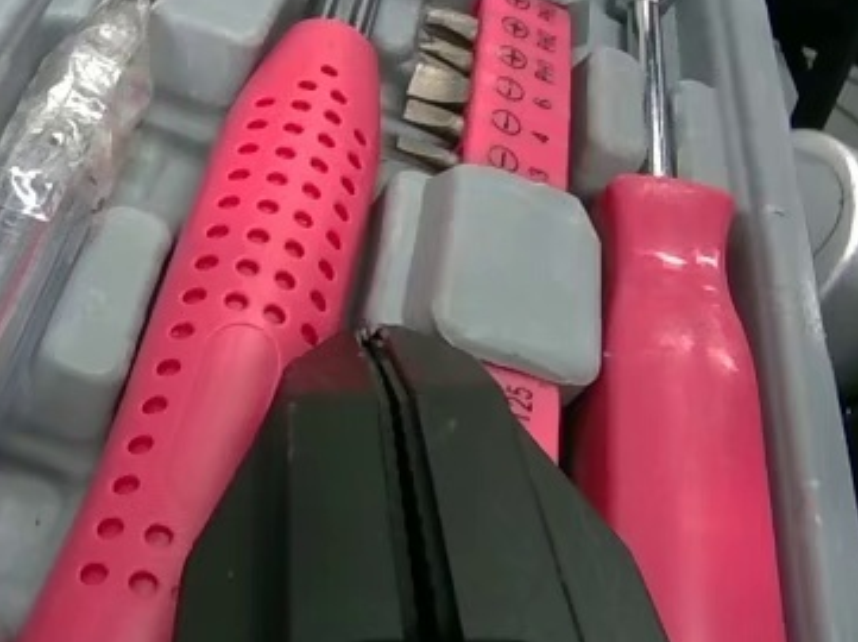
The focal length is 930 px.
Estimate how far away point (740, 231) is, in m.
0.129
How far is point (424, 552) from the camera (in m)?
0.063
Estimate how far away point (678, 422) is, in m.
0.101
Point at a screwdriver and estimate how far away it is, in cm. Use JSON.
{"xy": [669, 464], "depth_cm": 9.8}
